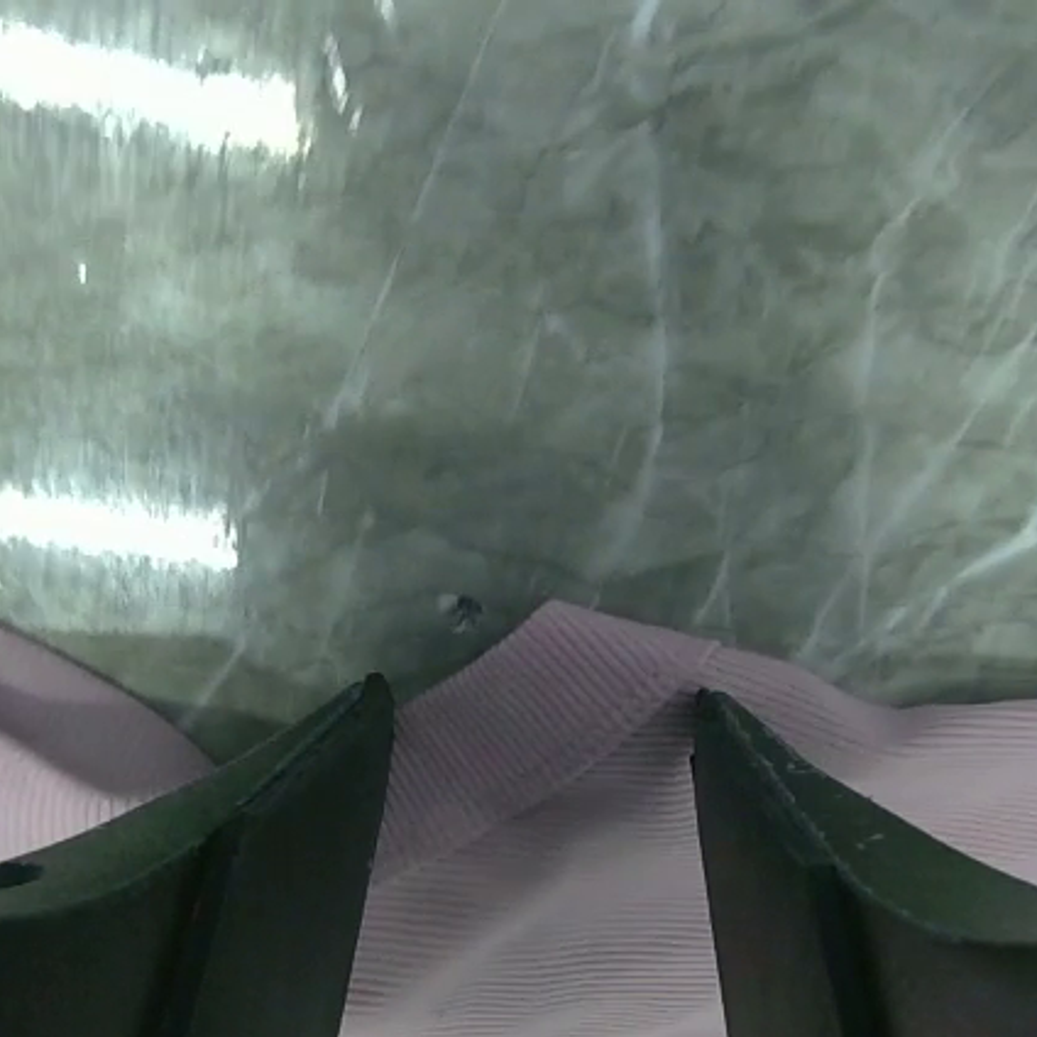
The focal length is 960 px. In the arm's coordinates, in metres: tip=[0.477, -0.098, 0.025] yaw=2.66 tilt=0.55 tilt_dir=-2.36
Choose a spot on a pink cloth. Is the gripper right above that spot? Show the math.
Pink cloth: pixel (534, 1013)
Spot straight below the gripper: (534, 692)
Offset right in the image ≈ -0.001 m
Offset up in the image ≈ -0.067 m
Image right, in the arm's axes = (cos(yaw), sin(yaw)) = (cos(2.66), sin(2.66)) = (-0.886, 0.463)
Image up, in the arm's axes = (-sin(yaw), cos(yaw)) = (-0.463, -0.886)
Move = offset right × image right + offset up × image up = -0.001 × (-0.886, 0.463) + (-0.067) × (-0.463, -0.886) = (0.032, 0.059) m
Goal = tip + move = (0.477, -0.098) + (0.032, 0.059) = (0.509, -0.039) m
Distance to move = √(0.032² + 0.059²) = 0.067 m
Lined up (within 0.02 m)? 0.067 ≥ 0.02, so no
